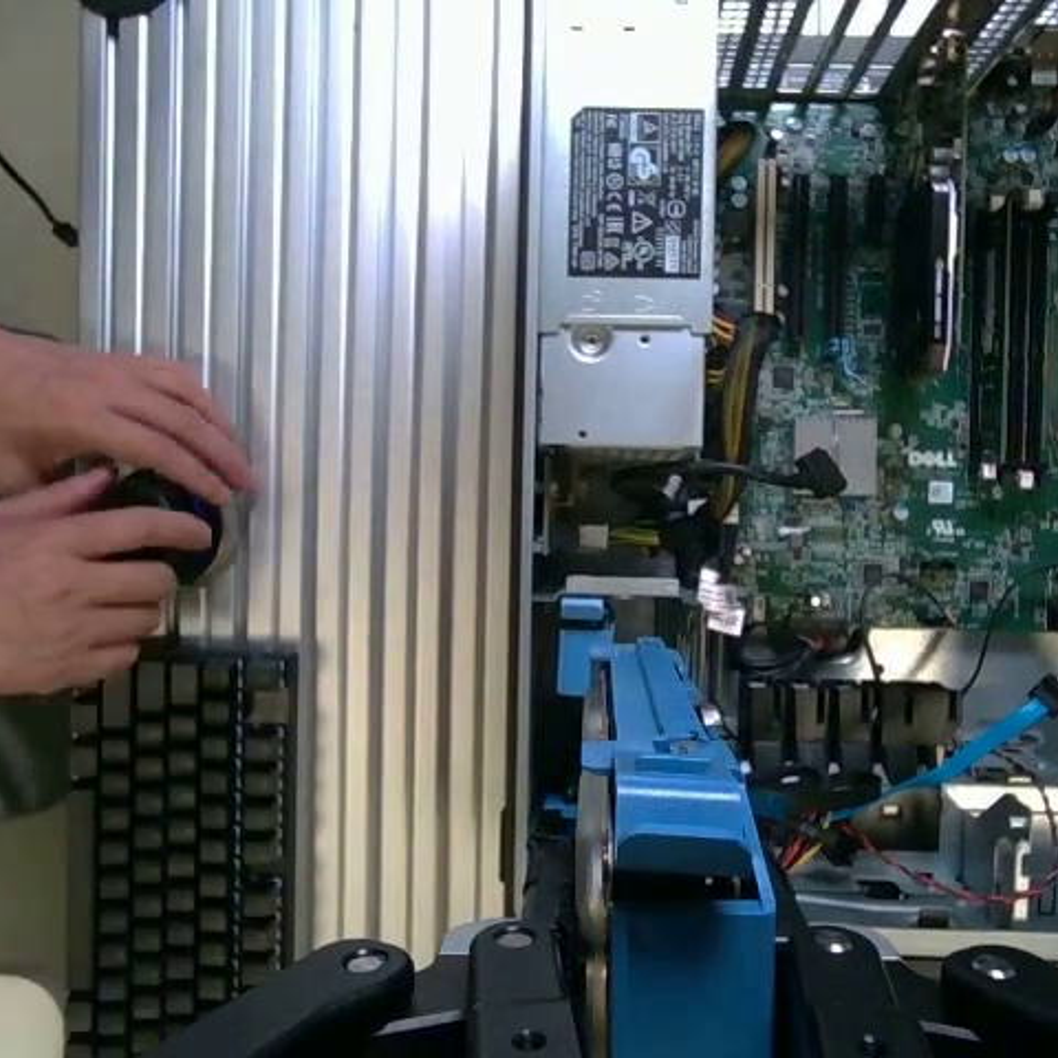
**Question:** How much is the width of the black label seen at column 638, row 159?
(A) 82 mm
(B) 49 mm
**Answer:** B

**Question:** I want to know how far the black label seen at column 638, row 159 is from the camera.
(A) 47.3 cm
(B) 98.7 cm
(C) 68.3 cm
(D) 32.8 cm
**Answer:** D

